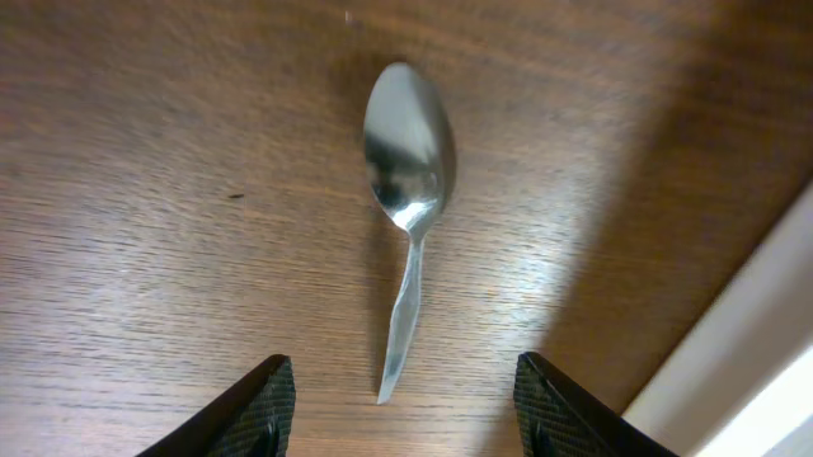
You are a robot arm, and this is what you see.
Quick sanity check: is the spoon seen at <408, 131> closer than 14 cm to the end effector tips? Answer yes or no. Yes
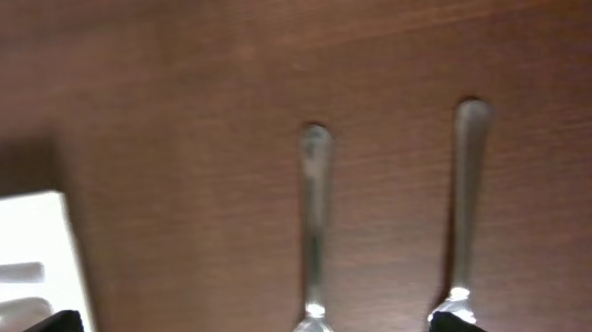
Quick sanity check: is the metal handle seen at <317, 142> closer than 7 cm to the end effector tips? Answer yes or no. No
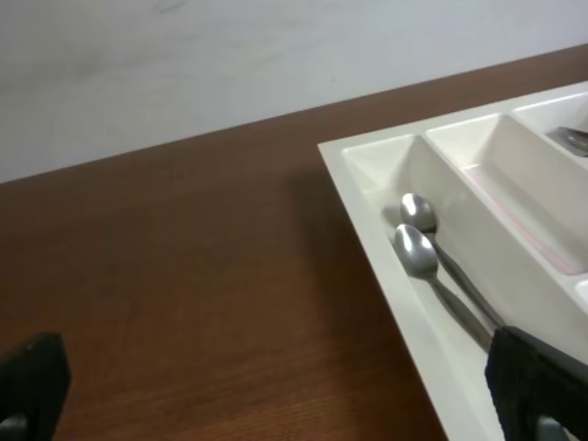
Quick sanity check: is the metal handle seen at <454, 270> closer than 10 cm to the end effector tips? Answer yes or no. No
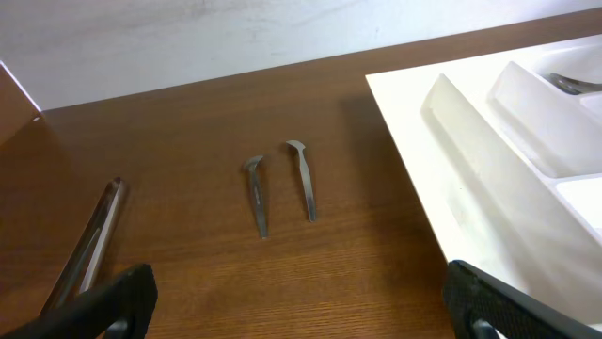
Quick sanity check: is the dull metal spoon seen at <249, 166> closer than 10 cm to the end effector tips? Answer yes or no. No
